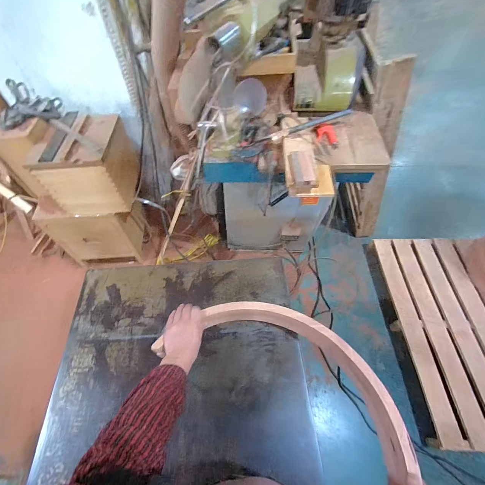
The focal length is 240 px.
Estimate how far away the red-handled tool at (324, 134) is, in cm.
97.5
